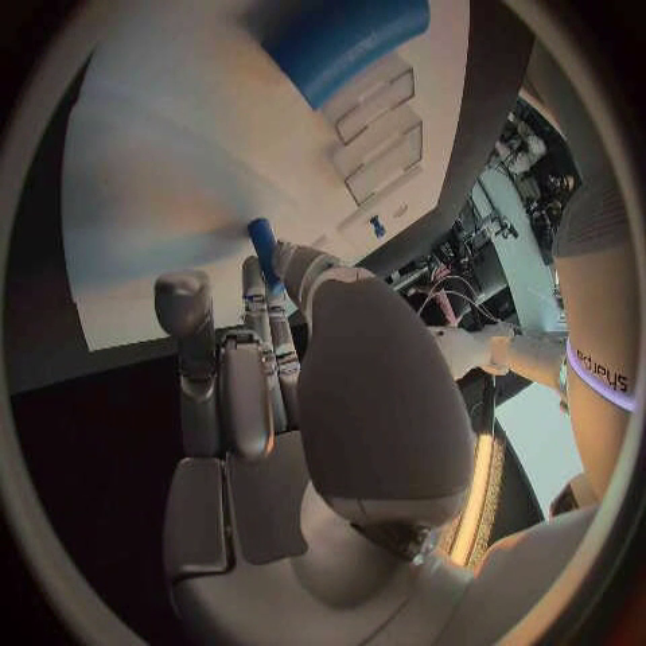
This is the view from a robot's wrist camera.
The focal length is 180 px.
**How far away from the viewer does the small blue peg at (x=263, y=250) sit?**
11.6 cm

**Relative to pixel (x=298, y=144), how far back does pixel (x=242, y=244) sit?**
5.0 cm

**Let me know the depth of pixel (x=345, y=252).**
26.4 cm

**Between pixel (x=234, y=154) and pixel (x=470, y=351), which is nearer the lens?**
pixel (x=234, y=154)

